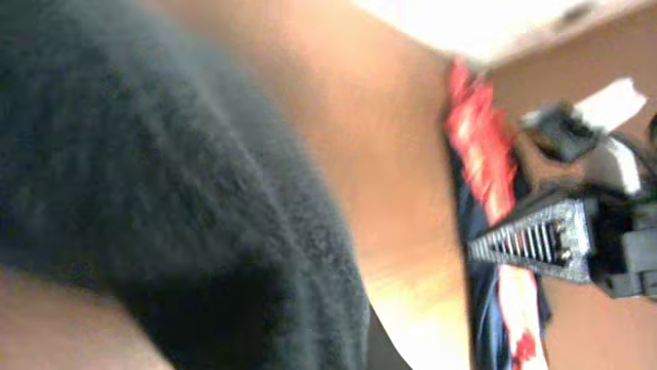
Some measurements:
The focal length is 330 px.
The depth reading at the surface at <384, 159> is four hundred fifty-six millimetres.
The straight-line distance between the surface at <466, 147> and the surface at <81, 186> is six hundred two millimetres.
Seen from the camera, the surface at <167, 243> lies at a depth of two hundred nine millimetres.
